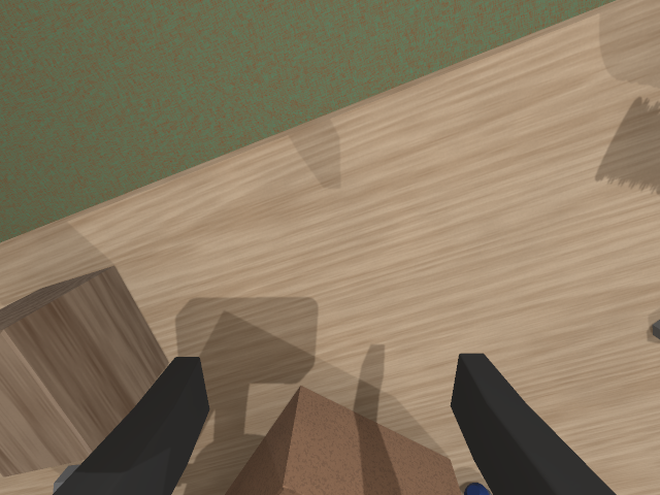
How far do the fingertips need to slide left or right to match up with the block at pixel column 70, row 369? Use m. Left: 0.090 m.
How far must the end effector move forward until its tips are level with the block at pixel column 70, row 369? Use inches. 0.9 in.
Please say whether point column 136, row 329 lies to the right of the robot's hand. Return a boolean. False
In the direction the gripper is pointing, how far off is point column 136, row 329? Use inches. 2.2 in.
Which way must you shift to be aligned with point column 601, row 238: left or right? Right.
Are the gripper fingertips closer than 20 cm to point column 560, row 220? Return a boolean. True
